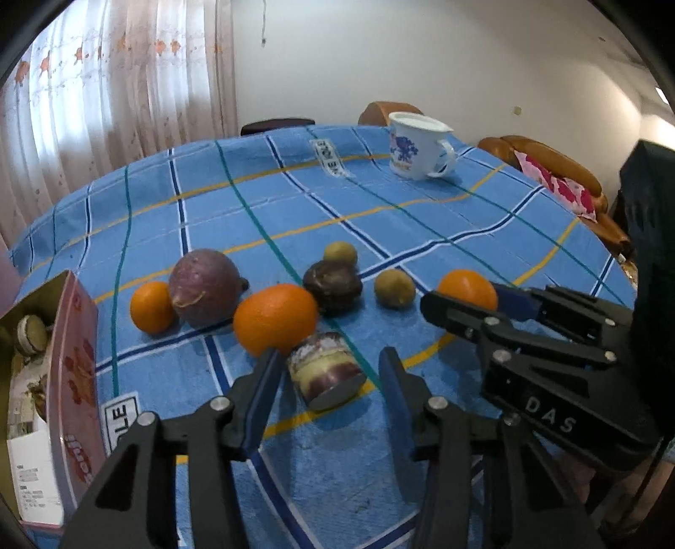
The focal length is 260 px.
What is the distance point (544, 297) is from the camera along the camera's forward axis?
0.115m

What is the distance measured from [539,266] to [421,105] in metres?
2.451

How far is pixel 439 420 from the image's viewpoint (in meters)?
0.065

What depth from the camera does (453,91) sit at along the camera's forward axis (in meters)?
1.706

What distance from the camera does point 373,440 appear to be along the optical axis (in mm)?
112

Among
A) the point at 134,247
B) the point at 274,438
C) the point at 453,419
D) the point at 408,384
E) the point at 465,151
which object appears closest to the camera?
the point at 453,419

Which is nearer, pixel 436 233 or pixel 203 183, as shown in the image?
pixel 436 233

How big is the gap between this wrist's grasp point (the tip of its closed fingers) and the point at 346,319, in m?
0.043

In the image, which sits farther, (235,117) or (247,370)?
(235,117)

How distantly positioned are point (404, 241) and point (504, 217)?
0.186 m

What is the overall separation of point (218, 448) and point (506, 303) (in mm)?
160

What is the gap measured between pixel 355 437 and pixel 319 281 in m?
0.094

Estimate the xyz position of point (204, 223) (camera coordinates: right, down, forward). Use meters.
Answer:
(-0.137, -0.071, 0.252)

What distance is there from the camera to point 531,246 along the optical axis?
0.243 m

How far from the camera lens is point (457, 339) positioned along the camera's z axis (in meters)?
0.156

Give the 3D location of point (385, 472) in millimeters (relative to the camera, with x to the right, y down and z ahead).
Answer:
(27, 88, 99)

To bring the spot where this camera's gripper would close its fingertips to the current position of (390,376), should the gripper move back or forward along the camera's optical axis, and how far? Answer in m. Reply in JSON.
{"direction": "back", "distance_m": 0.036}

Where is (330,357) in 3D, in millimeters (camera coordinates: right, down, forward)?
(0, 31, 115)

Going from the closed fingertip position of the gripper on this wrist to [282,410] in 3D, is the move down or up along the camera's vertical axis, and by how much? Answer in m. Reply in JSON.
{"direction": "down", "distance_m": 0.029}

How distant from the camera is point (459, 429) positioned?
5.9 cm

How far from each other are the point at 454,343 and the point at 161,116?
1.760 meters

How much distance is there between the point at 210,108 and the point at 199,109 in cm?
9.6

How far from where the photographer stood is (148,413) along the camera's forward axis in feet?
0.217

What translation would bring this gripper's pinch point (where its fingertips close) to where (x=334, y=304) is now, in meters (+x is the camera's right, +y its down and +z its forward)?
(0.003, -0.025, 0.031)

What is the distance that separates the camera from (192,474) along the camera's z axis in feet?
0.154

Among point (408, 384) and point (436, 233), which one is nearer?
point (408, 384)

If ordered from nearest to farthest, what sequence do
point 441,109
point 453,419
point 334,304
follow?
1. point 453,419
2. point 334,304
3. point 441,109
